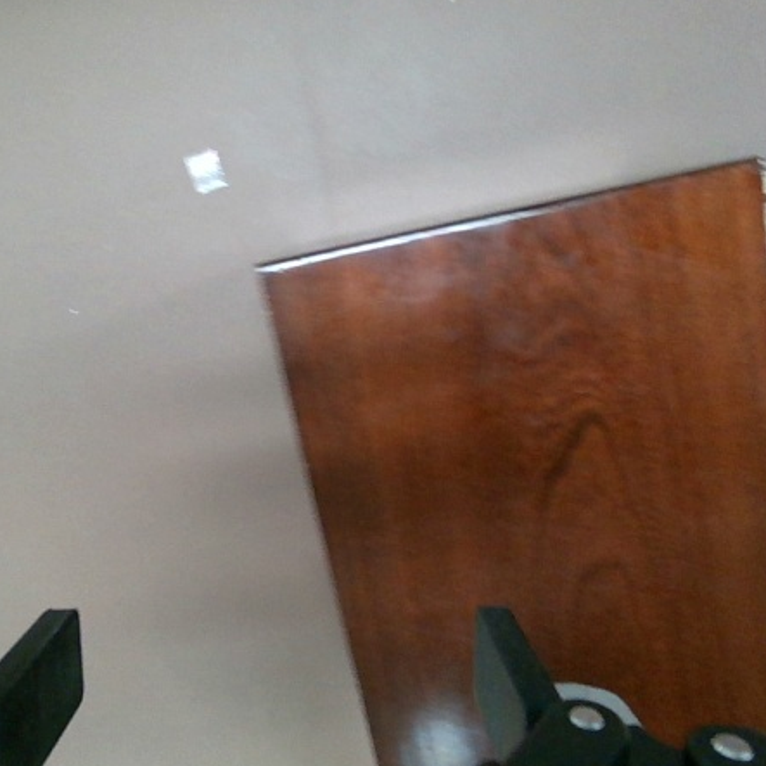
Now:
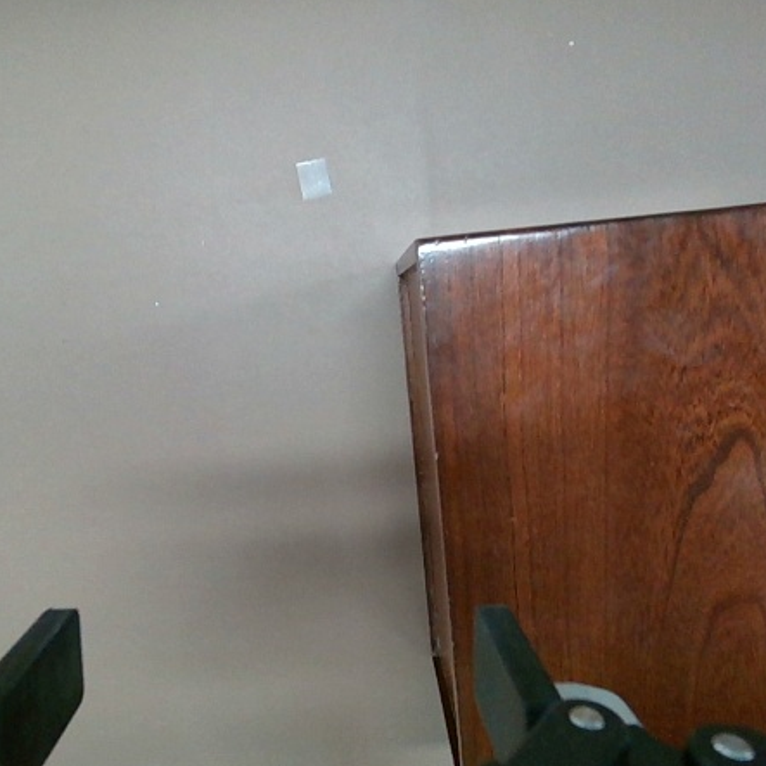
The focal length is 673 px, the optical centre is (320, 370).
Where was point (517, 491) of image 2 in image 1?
[385, 491]
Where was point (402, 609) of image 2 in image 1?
hidden
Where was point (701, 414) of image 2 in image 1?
[550, 403]
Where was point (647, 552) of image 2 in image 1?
[513, 533]
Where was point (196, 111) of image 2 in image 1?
[80, 115]
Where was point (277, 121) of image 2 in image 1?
[161, 117]
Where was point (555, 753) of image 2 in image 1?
on the gripper
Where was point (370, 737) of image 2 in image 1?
[331, 684]
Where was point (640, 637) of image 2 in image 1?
[514, 608]
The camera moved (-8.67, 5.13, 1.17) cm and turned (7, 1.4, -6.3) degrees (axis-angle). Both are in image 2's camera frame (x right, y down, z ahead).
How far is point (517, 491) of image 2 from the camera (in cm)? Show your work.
Match in image 1: (385, 491)
Lens distortion: small
Corrected for the turn = (385, 491) rotated by (-7, -1.4, 6.3) degrees = (352, 584)
Disparity in x = 352 - 517 = -165 px
Pixels from centre = 352 - 320 = 32 px
Depth = (focal length * move right - pixels from centre * move ahead) / disparity = (673 * (-8.67) - 32 * 1.17) / (-165) = (-5834.91 - 37.44) / (-165) = -5872.35 / (-165) = 35.6 cm
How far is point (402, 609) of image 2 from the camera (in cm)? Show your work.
Match in image 1: hidden, so can't triangulate
Depth by eye: about 57.7 cm
